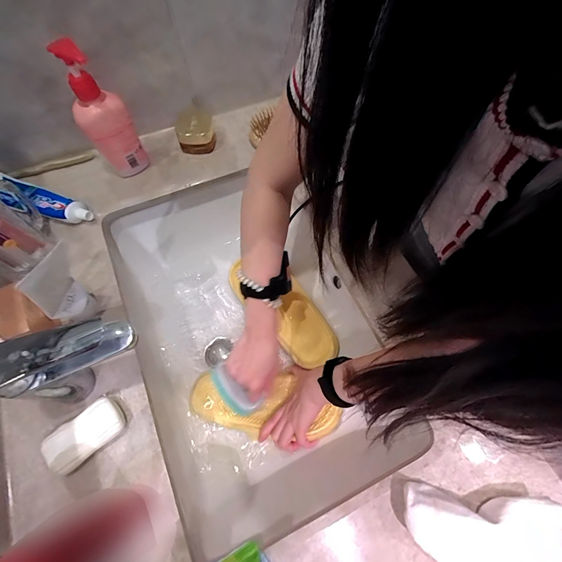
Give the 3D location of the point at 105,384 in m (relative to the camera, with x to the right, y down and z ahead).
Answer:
(-0.225, 0.133, 0.385)

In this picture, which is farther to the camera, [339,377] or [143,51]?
[143,51]

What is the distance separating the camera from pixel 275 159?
334mm

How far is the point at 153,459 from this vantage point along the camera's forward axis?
349 mm

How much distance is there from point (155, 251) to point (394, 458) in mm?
530

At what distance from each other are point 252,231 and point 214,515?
15.55 inches

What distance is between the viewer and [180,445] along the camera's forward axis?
48.1 centimetres

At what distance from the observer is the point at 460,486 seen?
0.341 metres

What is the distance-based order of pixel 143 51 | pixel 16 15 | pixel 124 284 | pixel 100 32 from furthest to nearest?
pixel 124 284
pixel 143 51
pixel 100 32
pixel 16 15

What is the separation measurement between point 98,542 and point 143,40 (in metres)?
0.639

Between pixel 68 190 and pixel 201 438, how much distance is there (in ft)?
1.540

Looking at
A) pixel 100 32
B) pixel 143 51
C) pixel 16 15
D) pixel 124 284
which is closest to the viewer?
pixel 16 15

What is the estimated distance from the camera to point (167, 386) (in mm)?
523

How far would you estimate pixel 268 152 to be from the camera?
1.098ft

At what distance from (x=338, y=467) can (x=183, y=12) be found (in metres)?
0.686

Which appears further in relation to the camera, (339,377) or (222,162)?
(222,162)

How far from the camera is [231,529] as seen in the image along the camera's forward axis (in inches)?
15.58

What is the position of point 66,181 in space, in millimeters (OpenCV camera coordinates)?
(-363, -169, 513)

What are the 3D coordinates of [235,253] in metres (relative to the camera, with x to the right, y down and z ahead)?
(-0.096, -0.058, 0.630)

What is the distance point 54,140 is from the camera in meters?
0.519

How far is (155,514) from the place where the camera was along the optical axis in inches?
12.94

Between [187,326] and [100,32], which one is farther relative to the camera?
[187,326]

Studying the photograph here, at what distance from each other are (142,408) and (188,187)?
36.6 cm
